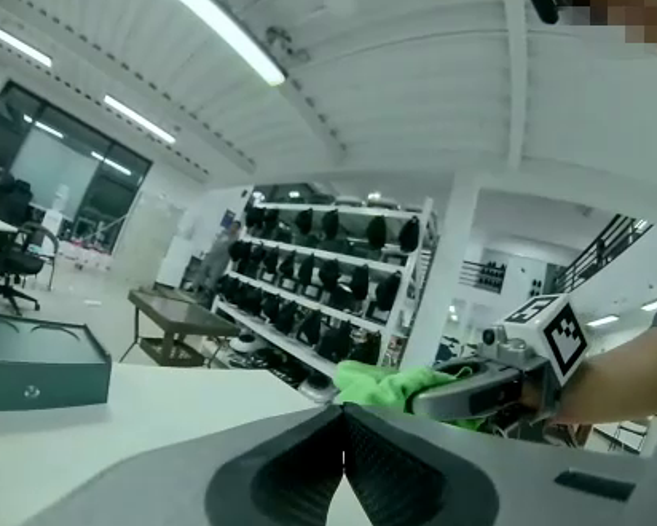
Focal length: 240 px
what is distance of pixel column 434, row 308 to the camera
Report lengths in meters.
Answer:
1.82 metres.
Depth of the cloth from the viewer in meters? It may not be in the frame, in which case answer "N/A".
Answer:
0.18 metres.
